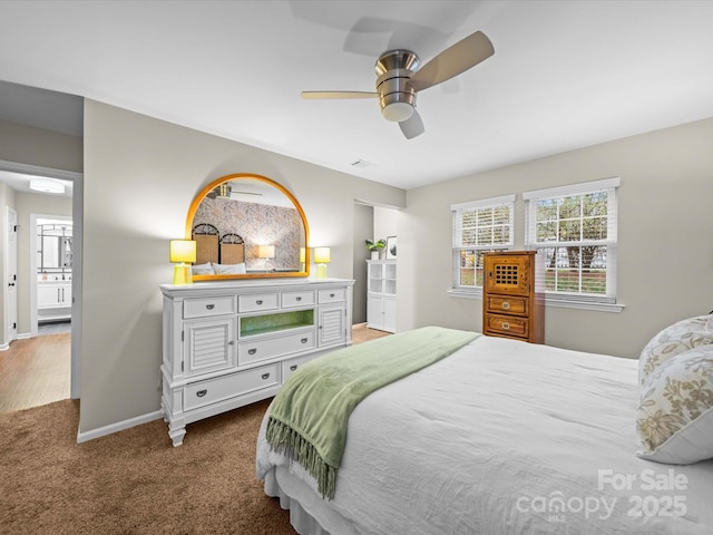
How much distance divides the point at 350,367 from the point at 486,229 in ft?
10.8

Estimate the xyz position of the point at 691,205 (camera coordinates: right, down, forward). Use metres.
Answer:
(3.01, -0.56, 2.71)

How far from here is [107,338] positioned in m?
2.40

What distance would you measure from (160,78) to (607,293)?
176 inches

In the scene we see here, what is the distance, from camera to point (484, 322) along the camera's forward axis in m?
3.65

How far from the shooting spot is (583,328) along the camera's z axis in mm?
3305

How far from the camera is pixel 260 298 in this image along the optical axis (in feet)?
8.95

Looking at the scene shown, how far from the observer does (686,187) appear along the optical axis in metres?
2.73

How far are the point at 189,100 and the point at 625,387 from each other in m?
3.32

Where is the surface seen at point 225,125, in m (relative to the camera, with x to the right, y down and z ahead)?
(-1.20, -1.30, 2.77)

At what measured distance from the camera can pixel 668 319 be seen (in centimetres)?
282

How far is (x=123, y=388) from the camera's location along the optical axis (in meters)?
2.47

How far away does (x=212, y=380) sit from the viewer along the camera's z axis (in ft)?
7.94

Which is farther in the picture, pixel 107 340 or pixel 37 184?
pixel 37 184

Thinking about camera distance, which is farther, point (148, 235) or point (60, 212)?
point (60, 212)

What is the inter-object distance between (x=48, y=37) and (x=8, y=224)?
4430 mm

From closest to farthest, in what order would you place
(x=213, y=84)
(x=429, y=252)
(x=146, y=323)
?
(x=213, y=84), (x=146, y=323), (x=429, y=252)

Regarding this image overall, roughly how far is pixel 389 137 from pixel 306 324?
82.0 inches

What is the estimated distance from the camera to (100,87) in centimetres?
217

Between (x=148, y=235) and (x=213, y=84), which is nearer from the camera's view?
(x=213, y=84)

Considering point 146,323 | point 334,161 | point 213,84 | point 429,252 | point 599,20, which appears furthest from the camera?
point 429,252

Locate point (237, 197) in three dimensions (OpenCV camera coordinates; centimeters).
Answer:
(-121, -71, 308)

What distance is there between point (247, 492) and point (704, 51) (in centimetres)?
376
